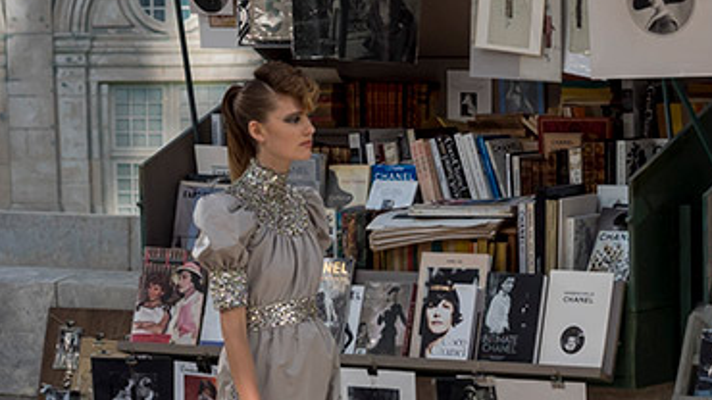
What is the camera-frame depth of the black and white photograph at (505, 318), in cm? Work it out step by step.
Opposite edges: (515, 274), (505, 361)
Physical size across the view ≈ 25.5 cm
Size in the image = √((515 - 505)² + (361 - 274)²) = 88 px
Focal length ≈ 2510 px
Distance = focal length · physical size / size in the image = 2510 · 25.5 / 88 = 727.3 cm
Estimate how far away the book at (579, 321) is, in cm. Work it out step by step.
Opposite edges: (586, 270), (574, 367)
Physical size across the view ≈ 27.7 cm
Size in the image = √((586 - 574)² + (367 - 270)²) = 98 px
Distance = focal length · physical size / size in the image = 2510 · 27.7 / 98 = 709.5 cm
